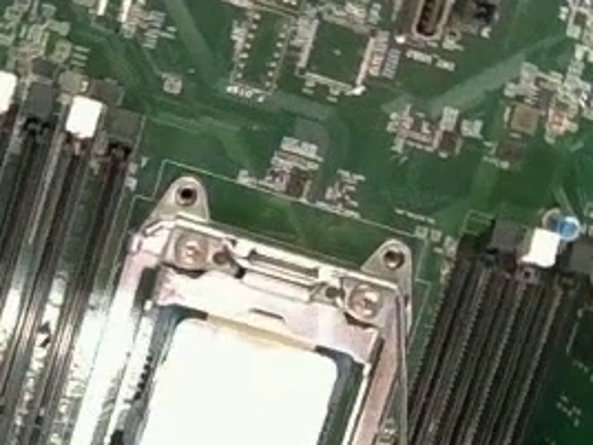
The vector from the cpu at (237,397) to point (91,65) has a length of 3.6 inches.
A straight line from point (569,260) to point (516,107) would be 1.6 inches long.
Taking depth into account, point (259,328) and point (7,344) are 2.6 inches apart.
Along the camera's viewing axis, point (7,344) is 8.7 inches out.
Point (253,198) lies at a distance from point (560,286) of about 3.2 inches.
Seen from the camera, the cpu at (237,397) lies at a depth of 8.9 inches.
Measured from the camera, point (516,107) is 9.1 inches away.
